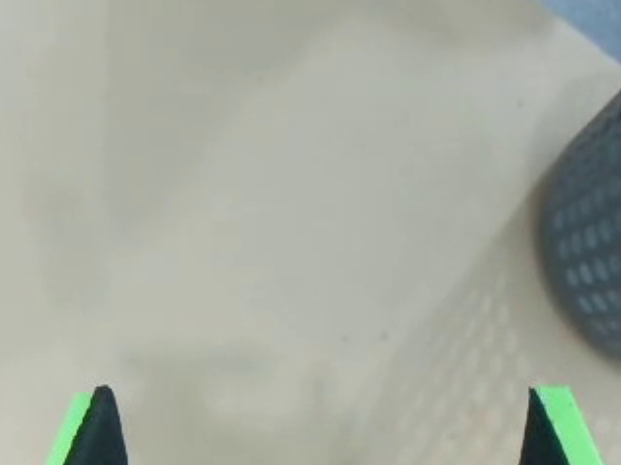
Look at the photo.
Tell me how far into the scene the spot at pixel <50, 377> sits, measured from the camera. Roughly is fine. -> 42 cm
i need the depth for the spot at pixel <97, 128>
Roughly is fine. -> 46 cm
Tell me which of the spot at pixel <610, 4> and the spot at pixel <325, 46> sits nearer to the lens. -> the spot at pixel <325, 46>
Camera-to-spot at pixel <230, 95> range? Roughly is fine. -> 48 cm
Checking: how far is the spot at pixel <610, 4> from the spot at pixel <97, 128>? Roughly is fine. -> 158 cm
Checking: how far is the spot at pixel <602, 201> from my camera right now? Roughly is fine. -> 39 cm
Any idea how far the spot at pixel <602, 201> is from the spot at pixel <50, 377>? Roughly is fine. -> 35 cm
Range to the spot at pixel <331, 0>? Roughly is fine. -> 51 cm
